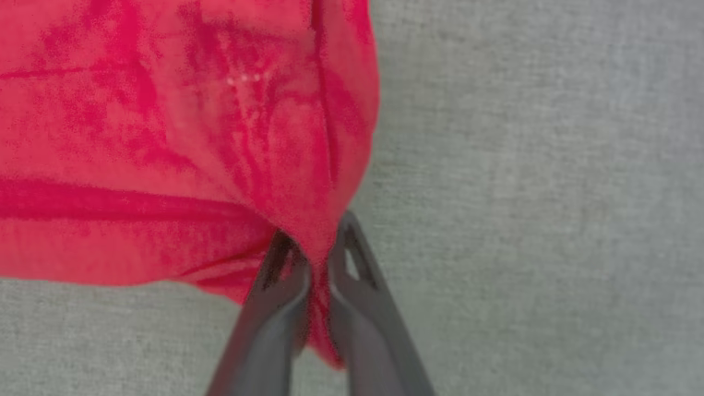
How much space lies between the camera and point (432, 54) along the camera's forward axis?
0.13m

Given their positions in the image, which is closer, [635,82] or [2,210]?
[2,210]

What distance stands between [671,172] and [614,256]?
0.104 feet

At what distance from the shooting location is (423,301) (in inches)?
5.75

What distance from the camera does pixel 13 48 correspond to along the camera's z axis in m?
0.11

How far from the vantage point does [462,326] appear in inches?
5.89

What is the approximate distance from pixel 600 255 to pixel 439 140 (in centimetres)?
6.5

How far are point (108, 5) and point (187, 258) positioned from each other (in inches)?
2.86

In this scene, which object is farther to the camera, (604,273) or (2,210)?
(604,273)

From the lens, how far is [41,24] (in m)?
0.11

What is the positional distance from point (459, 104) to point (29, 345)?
0.500ft

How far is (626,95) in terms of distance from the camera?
14.4 cm

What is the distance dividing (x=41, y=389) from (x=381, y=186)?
127 millimetres

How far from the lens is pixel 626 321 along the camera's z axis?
15.6 centimetres

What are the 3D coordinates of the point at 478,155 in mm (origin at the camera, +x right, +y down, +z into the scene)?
(38, -13, 140)

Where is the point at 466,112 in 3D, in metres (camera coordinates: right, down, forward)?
(0.034, -0.026, 0.138)

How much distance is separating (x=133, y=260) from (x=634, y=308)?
16.0 centimetres

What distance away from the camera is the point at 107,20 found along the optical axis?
4.55 inches

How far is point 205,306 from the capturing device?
0.444 ft

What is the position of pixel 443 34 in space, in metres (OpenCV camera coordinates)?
(0.026, -0.048, 0.134)
